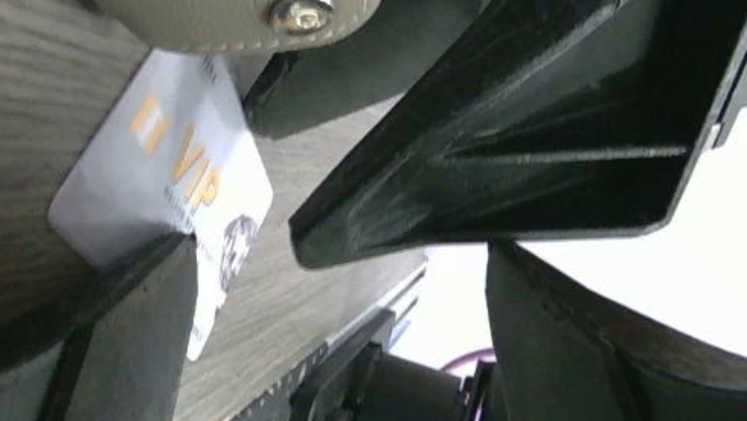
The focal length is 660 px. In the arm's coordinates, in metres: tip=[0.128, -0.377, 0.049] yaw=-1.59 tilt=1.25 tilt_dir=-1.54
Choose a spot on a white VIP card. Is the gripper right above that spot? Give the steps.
White VIP card: pixel (166, 174)
Where the gripper would land: (197, 216)
Gap right in the image ≈ -0.005 m
Gap up in the image ≈ 0.021 m
Image right, in the arm's axes = (cos(yaw), sin(yaw)) = (cos(-1.59), sin(-1.59)) = (-0.019, -1.000)
Image up, in the arm's axes = (-sin(yaw), cos(yaw)) = (1.000, -0.019)
Move = gap right · image right + gap up · image up = -0.005 · (-0.019, -1.000) + 0.021 · (1.000, -0.019) = (0.021, 0.005) m
Target = tip + move = (0.128, -0.377) + (0.021, 0.005) = (0.149, -0.372) m
Distance to move = √(0.021² + 0.005²) = 0.022 m
Lined up (within 0.02 m)? 0.022 ≥ 0.02, so no
